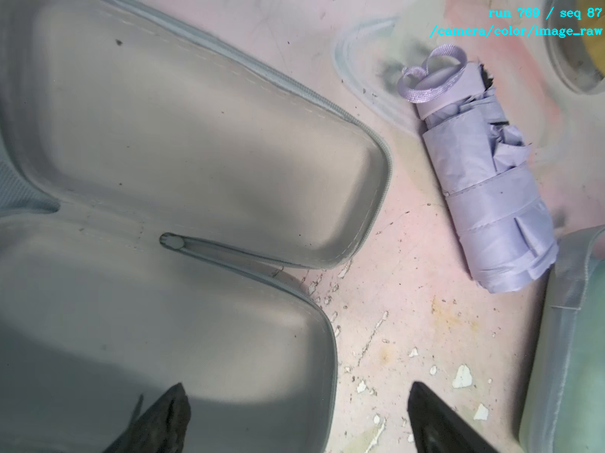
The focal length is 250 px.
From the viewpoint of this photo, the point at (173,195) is 141 mm away.
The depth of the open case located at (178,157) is 143 mm.
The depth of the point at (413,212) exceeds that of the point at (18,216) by 87 mm.
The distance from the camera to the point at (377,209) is 181 mm.
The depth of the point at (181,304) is 135 mm.
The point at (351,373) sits 167 mm from the camera.
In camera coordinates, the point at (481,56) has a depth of 240 mm.
